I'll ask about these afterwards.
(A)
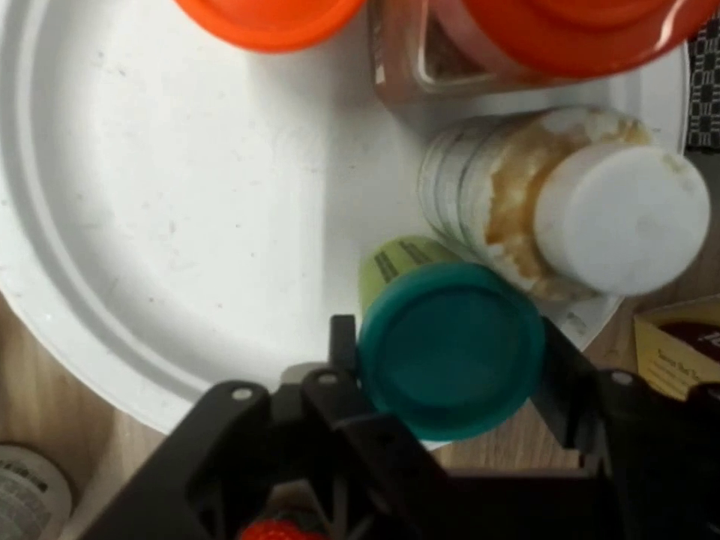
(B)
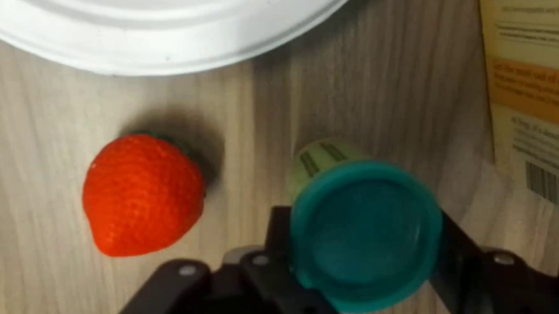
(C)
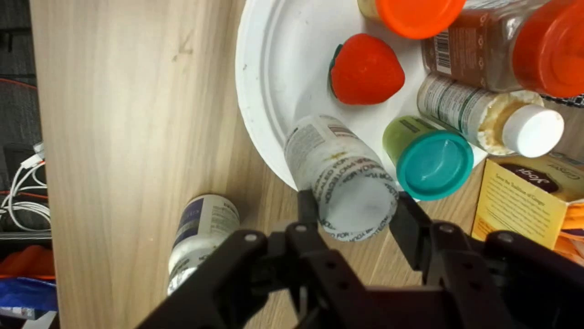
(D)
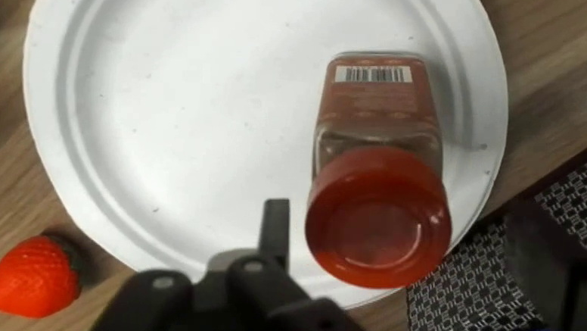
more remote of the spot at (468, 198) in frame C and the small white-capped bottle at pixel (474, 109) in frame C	the spot at (468, 198) in frame C
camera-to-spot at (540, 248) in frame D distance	14 centimeters
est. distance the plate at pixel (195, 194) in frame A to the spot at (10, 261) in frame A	6 centimeters
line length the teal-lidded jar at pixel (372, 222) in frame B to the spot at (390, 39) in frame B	8 centimeters
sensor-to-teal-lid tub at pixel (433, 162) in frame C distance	23 centimeters
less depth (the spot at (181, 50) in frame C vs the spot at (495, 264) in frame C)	the spot at (495, 264) in frame C
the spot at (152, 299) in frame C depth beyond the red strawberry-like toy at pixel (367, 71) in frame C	11 centimeters
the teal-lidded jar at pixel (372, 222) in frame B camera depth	15 centimeters
